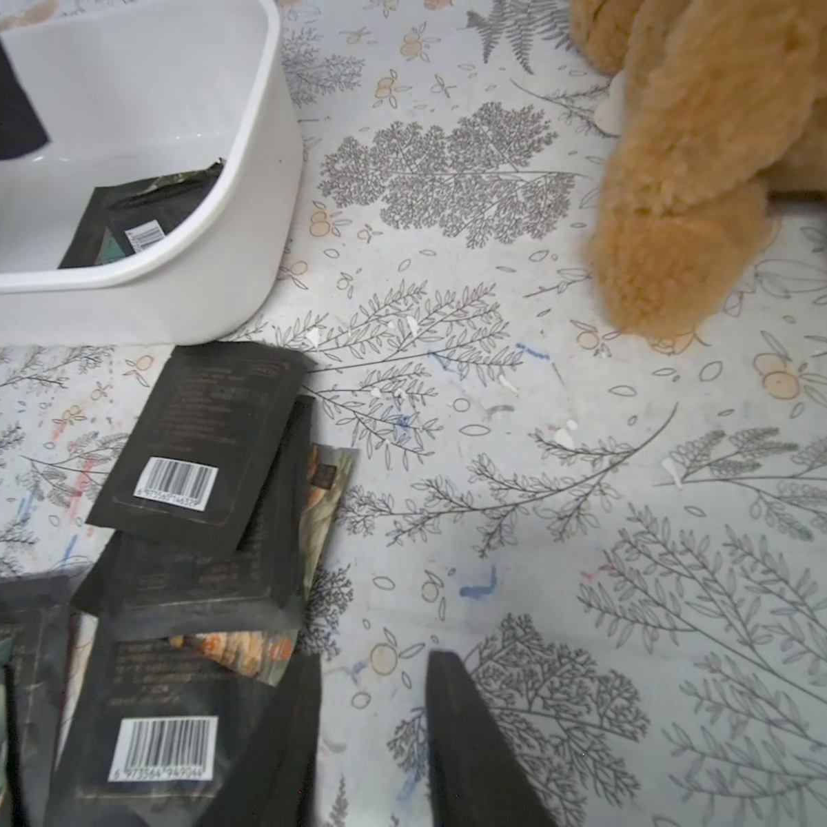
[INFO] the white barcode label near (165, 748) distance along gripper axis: 1.1in
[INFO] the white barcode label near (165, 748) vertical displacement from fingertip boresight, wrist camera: Down by 2.8in
